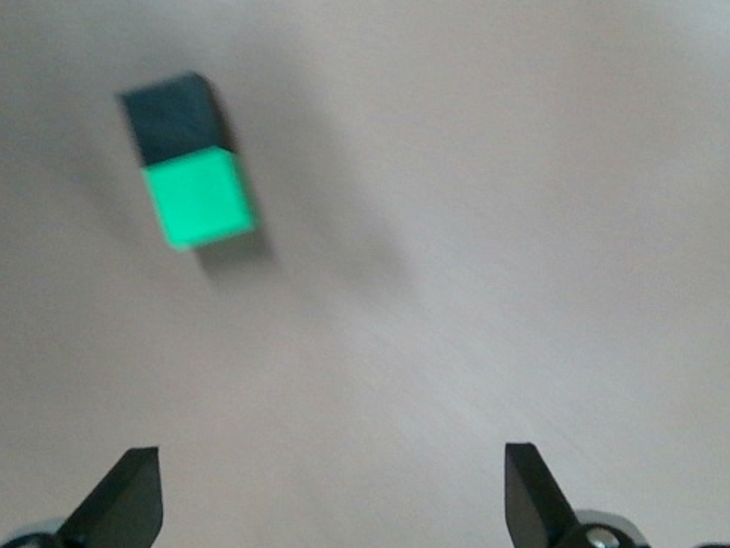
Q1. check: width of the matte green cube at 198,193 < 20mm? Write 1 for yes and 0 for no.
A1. 0

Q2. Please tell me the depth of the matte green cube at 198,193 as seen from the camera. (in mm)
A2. 244mm

